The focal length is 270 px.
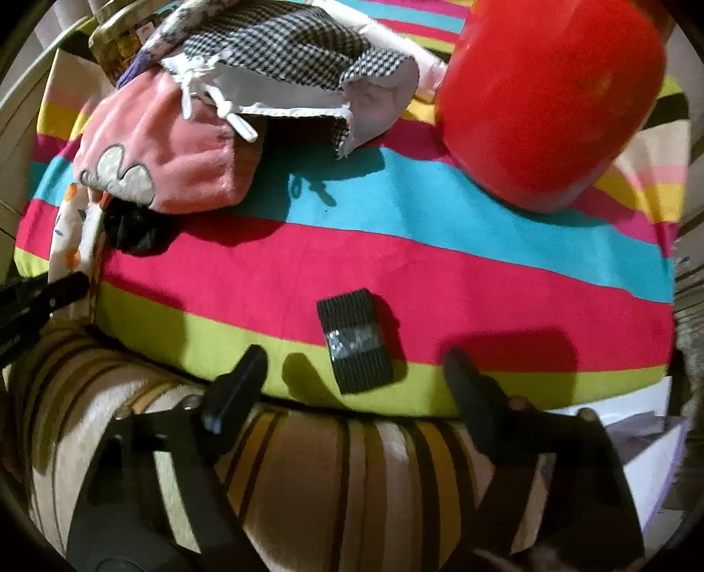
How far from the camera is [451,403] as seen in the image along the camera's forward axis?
4.85 inches

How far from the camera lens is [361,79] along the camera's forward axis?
113 mm

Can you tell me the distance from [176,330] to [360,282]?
0.364 ft

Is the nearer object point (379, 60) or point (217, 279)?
point (379, 60)

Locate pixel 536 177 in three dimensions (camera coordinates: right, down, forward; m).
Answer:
(0.097, -0.053, 0.115)

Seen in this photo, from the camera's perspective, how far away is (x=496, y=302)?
0.138 meters

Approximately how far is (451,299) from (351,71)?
0.132 m

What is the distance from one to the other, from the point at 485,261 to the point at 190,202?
165 mm

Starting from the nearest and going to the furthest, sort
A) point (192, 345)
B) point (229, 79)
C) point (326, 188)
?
point (229, 79)
point (192, 345)
point (326, 188)

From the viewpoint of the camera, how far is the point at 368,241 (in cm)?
14.7

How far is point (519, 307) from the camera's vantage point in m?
0.137

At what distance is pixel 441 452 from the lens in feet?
0.350

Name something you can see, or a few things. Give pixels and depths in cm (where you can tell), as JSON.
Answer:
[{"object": "red jar", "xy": [550, 97], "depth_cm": 7.5}, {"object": "white box", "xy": [651, 467]}, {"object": "striped cushion", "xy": [308, 475], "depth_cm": 9.3}, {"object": "houndstooth hat", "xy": [286, 49], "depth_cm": 9.8}, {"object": "small black elastic band", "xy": [354, 341]}]

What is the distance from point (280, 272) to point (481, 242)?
11.6 cm

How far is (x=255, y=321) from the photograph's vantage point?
134 mm

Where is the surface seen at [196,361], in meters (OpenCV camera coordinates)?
(-0.089, 0.048, 0.127)

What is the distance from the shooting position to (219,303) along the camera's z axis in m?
0.137

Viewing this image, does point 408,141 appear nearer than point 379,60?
No
